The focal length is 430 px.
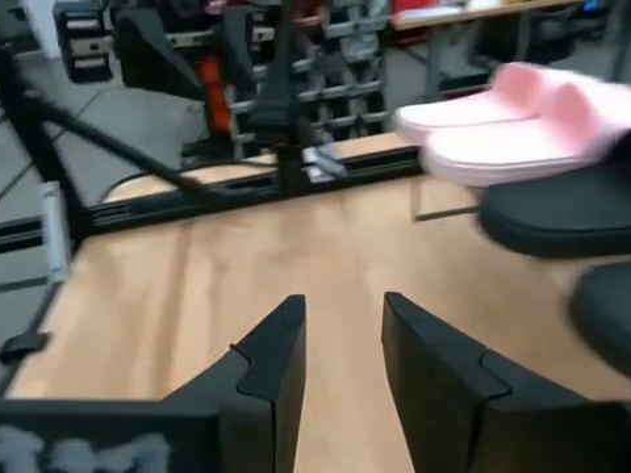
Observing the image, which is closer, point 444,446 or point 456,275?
point 444,446

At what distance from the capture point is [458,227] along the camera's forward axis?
59.3 cm

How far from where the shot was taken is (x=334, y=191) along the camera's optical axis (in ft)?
2.327

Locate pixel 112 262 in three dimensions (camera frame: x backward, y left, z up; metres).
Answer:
(-0.625, 0.304, -0.039)

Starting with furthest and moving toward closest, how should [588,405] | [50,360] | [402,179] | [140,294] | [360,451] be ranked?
[402,179], [140,294], [50,360], [360,451], [588,405]

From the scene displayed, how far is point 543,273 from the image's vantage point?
506 mm

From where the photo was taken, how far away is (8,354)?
1.608ft

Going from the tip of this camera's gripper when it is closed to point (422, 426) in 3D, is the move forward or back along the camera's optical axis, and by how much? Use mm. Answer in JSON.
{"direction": "back", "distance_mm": 30}

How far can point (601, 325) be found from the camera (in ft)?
0.733

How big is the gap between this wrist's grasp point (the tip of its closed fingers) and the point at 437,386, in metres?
0.040

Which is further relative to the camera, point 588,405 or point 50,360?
point 50,360

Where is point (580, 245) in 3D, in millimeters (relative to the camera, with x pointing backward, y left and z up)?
(-289, -177, -6)

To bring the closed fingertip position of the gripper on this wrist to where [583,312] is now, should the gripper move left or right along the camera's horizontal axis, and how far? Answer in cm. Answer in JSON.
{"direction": "right", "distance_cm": 13.9}

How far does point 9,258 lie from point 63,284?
158 mm

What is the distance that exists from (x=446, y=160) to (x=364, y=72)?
1.945 meters

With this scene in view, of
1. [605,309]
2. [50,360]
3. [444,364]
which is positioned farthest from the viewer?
[50,360]

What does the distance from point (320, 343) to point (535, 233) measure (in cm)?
25.1

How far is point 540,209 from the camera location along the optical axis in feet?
1.016

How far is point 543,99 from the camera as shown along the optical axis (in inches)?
16.97

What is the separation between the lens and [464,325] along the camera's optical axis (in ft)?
1.501

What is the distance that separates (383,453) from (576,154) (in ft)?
0.988

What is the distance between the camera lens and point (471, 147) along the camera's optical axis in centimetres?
39.7

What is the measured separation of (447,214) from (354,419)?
34.4 centimetres

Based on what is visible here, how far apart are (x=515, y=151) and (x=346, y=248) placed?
10.16 inches

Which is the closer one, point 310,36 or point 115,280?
point 115,280

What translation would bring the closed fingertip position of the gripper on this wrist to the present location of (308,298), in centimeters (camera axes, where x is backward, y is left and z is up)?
(-40.8, 1.6, -5.7)

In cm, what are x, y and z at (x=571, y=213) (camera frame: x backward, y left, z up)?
(-30.3, -17.9, 1.6)
